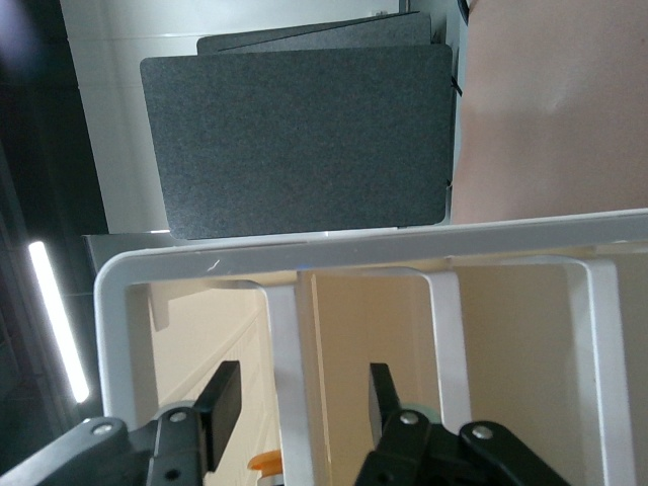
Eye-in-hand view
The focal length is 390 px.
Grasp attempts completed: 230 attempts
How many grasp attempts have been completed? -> 230 attempts
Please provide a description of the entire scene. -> A black two-jawed gripper is positioned at the bottom of the view, in front of a pale frame with several cream-coloured compartments. Beyond the frame are dark grey flat panels and a plain pinkish-beige surface. On the left, a bright elongated light is visible against a dark background.
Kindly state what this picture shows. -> The picture shows a black gripper in front of a white-framed structure with cream-coloured compartments, with dark grey panels and a pinkish-beige surface beyond it.
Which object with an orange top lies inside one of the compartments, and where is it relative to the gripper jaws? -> A partly visible orange-topped object, between the jaws
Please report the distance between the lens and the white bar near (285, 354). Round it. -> Close to 16 cm.
